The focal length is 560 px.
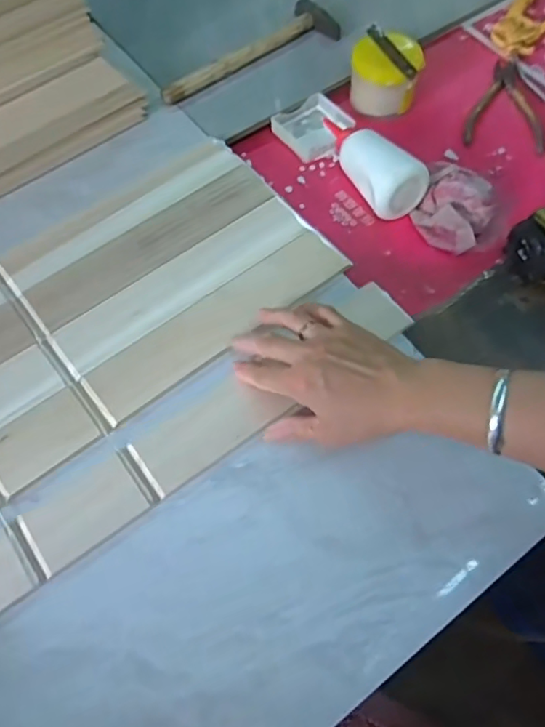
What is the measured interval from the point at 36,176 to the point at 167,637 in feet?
1.595

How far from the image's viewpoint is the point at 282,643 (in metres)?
0.409

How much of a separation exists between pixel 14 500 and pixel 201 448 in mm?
154

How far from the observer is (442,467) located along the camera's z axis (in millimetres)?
464

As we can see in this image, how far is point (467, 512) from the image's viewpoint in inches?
17.69

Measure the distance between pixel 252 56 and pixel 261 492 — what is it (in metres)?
0.532

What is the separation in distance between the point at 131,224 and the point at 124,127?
0.476 feet

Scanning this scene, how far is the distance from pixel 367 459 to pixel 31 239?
406 mm

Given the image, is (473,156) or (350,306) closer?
(350,306)

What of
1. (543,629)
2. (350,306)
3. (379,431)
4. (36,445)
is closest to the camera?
(379,431)

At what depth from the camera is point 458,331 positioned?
0.540 m

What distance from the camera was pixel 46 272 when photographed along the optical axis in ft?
1.815

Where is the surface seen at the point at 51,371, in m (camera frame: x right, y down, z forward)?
(-0.197, 0.007, 0.502)

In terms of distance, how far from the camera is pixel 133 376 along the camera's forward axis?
0.497m

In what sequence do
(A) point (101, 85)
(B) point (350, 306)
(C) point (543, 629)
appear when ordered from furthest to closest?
(C) point (543, 629) > (A) point (101, 85) > (B) point (350, 306)

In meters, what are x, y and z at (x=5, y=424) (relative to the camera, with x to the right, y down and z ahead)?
(-0.228, 0.052, 0.480)

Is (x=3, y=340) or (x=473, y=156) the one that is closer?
(x=3, y=340)

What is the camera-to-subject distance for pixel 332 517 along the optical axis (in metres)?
0.449

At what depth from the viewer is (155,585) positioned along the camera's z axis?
1.389ft

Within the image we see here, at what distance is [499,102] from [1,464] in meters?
0.673

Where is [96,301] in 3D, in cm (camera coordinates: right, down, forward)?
(-16.6, -5.9, 53.1)

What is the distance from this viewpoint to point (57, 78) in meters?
0.627
